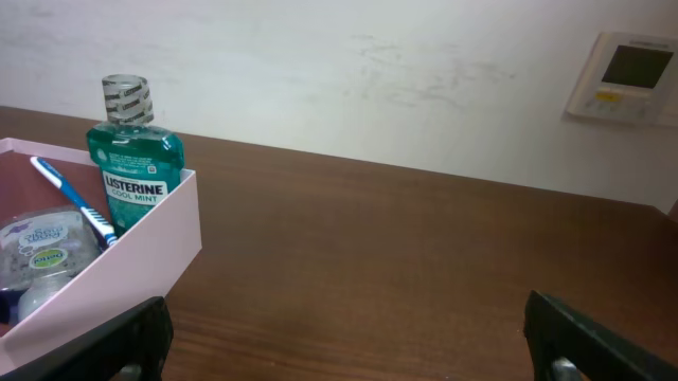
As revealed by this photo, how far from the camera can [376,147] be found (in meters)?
0.615

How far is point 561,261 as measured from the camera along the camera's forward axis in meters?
0.430

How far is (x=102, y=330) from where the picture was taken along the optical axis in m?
0.072

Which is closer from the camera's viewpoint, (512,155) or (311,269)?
(311,269)

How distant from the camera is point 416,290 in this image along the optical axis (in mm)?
353

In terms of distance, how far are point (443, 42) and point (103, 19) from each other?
21.47 inches

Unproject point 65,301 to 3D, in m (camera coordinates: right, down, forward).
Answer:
(-0.149, 0.062, 0.187)

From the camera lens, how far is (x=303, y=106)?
59.1 centimetres

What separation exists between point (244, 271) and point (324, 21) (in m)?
0.392

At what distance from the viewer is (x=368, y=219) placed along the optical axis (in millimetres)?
459

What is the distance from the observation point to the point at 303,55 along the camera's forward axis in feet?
1.808

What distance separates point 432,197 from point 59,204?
47.8 centimetres

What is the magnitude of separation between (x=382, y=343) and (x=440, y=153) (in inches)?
15.72

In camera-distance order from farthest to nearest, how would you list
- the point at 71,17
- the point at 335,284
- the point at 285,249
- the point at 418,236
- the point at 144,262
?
the point at 71,17, the point at 418,236, the point at 285,249, the point at 335,284, the point at 144,262

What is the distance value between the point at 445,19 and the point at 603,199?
0.433 meters

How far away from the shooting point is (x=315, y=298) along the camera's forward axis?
326 millimetres

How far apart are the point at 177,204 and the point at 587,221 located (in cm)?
58.3

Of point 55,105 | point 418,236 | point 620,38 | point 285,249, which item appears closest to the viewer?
point 285,249

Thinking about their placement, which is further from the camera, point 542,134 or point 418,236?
point 542,134

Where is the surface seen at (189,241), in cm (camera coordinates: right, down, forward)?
(-14.6, 5.2, 34.2)

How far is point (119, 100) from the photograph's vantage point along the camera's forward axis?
25.8 cm

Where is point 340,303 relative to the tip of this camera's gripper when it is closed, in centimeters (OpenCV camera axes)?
(0.5, 7.3, 23.1)

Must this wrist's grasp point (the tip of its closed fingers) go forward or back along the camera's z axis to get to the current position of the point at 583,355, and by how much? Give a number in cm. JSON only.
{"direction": "back", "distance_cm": 2.3}

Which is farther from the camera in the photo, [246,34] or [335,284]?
[246,34]

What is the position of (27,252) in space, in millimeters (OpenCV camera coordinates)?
(-245, 50, 270)

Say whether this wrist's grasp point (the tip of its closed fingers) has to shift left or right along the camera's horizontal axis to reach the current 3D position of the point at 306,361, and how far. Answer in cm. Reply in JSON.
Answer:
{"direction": "left", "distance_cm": 2.3}

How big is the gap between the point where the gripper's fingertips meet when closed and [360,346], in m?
0.216
